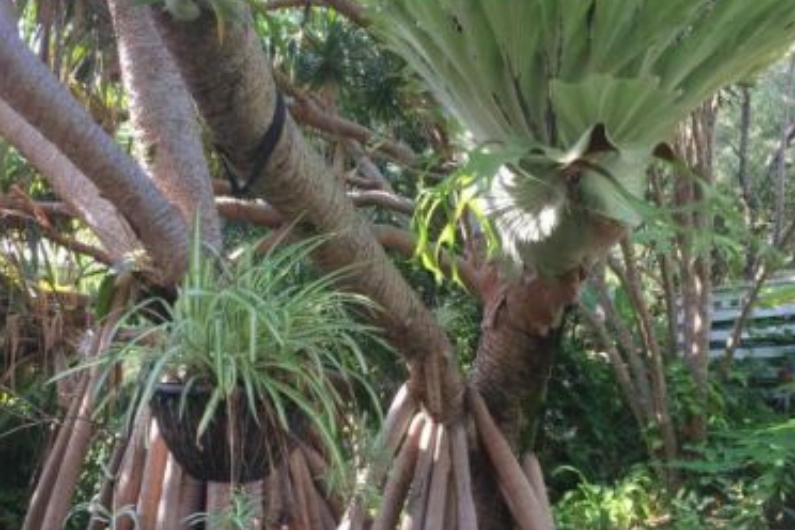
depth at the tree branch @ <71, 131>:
9.4 ft
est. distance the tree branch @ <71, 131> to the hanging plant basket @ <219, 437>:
2.5 ft
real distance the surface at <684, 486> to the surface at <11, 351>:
7.3 ft
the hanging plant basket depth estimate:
9.2 ft
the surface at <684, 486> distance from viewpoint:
14.0 ft
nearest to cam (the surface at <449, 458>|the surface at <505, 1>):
the surface at <505, 1>
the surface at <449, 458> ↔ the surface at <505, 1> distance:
5.7 ft
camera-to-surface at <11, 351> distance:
13.6 ft
